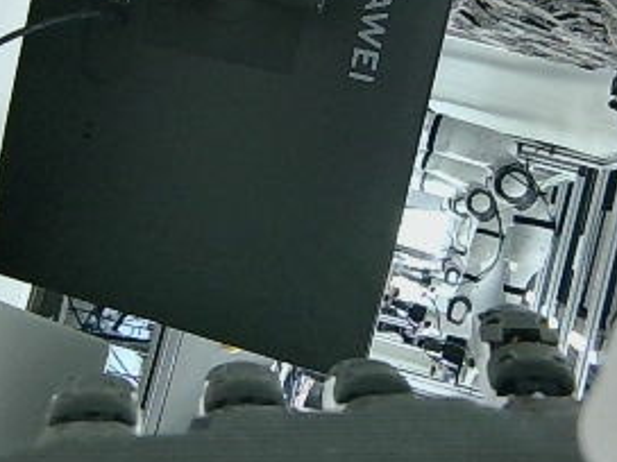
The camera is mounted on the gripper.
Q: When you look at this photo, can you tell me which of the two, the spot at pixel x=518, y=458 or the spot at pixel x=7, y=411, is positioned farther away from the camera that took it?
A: The spot at pixel x=7, y=411 is deeper.
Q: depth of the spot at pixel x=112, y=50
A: Around 780 millimetres.
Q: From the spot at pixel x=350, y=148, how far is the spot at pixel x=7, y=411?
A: 416 millimetres or so.
